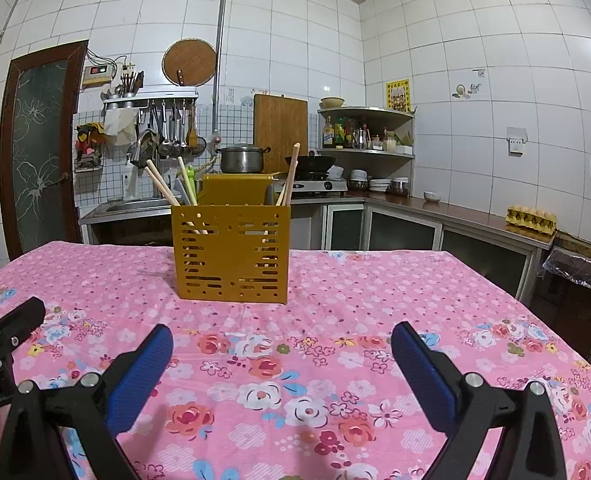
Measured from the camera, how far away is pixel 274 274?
0.34 metres

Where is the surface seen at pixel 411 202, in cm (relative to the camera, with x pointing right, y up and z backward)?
(68.6, 22.2, -146.3)

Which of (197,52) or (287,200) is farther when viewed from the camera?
(197,52)

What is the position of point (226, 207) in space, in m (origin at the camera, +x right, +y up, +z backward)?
(-0.082, 0.039, -0.311)

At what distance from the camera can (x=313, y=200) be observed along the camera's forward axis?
4.500 ft

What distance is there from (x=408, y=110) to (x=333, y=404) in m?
2.12

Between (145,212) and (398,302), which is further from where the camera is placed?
(145,212)

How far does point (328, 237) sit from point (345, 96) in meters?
1.32

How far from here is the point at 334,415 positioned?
0.567 ft

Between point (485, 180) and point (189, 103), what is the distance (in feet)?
6.24

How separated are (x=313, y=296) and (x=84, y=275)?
39.8 centimetres

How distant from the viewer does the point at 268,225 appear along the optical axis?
0.32 meters

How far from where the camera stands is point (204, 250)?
0.32 metres

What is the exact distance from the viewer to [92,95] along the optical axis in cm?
107.9

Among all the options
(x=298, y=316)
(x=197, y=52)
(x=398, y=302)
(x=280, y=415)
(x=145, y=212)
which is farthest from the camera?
(x=197, y=52)

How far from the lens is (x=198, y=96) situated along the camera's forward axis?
136.8 cm

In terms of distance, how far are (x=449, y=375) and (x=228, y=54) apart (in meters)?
1.96

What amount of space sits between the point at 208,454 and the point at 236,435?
26 mm

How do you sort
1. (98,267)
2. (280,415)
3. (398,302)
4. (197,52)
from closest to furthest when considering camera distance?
1. (280,415)
2. (398,302)
3. (98,267)
4. (197,52)

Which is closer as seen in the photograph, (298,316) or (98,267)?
(298,316)

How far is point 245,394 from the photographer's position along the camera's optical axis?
191mm

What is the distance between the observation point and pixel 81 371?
170 mm

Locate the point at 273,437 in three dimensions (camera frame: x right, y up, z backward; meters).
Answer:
(-0.014, -0.141, -0.151)
